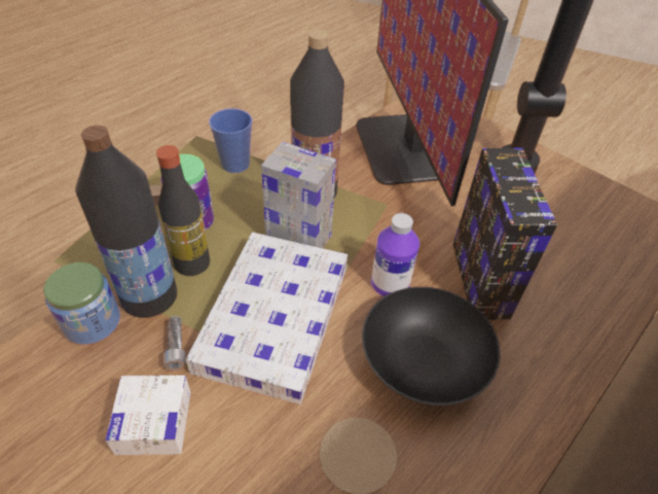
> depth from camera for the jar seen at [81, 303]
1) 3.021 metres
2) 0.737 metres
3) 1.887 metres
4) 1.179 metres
2
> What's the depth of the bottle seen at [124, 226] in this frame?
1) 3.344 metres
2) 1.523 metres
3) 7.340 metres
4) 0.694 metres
4
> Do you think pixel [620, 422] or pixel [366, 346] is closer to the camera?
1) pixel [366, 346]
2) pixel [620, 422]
2
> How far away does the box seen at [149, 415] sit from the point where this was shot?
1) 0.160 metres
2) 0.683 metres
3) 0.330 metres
2
